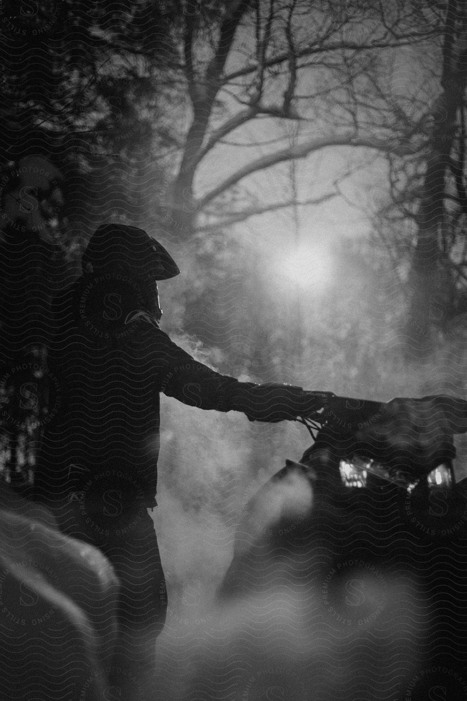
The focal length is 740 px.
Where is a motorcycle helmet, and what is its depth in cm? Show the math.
Location: (129, 252)
Opposite edges: (89, 241), (177, 266)
Size in pixels = sqrt((177 - 89)^2 + (266 - 241)^2) = 91 px
Actual size ≈ 32.6 cm
Depth = focal length * actual size / size in pixels = 740 * 32.6 / 91 = 265.1 cm
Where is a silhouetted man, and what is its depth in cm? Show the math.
Location: (125, 413)
Opposite edges: (125, 655), (129, 227)
Size in pixels = sqrt((129 - 125)^2 + (655 - 227)^2) = 428 px
Actual size ≈ 147.1 cm
Depth = focal length * actual size / size in pixels = 740 * 147.1 / 428 = 254.3 cm
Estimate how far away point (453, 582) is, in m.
2.47
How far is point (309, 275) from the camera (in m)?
2.68
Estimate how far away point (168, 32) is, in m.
2.75
